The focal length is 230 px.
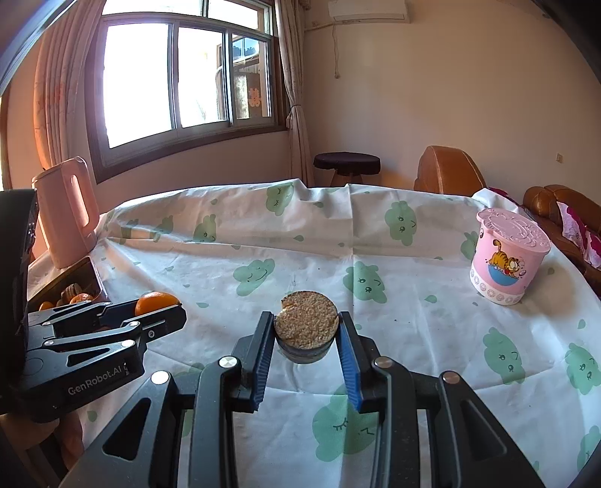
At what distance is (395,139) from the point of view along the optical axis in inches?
74.73

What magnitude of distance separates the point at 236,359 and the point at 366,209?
0.268m

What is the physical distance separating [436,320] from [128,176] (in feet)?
4.598

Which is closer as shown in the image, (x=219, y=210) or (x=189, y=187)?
(x=219, y=210)

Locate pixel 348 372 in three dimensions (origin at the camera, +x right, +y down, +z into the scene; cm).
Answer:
(1.8, 4.5, 8.3)

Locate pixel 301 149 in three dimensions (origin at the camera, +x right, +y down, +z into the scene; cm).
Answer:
(-1.2, -107.4, 210.2)

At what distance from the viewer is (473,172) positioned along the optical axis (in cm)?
88.0

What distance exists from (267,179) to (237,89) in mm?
884

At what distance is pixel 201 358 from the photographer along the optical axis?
16.7 centimetres

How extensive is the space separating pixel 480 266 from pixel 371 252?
14.1 centimetres

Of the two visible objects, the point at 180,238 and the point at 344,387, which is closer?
the point at 344,387

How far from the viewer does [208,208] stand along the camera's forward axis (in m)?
0.343

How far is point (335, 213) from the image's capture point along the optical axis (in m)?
0.301

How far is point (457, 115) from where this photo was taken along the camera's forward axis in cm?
146.6

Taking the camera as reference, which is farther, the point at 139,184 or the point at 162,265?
the point at 139,184

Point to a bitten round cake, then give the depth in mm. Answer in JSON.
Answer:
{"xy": [305, 325], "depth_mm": 108}

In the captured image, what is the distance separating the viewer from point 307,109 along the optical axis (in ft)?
6.944

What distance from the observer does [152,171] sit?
1055 millimetres
